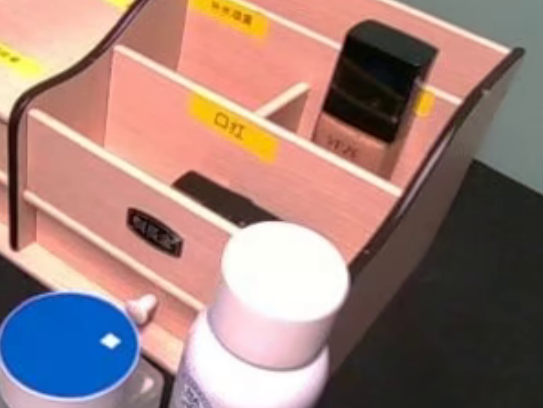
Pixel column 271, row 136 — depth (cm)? Approx. 32.3 centimetres
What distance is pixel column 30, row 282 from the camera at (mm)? Approx. 354 millimetres
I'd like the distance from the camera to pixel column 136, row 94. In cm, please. Approx. 35.5 centimetres
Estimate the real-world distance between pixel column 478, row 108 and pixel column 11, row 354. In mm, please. Approx. 222 millimetres
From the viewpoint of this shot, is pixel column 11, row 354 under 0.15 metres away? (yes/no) No
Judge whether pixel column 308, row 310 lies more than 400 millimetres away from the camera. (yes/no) No
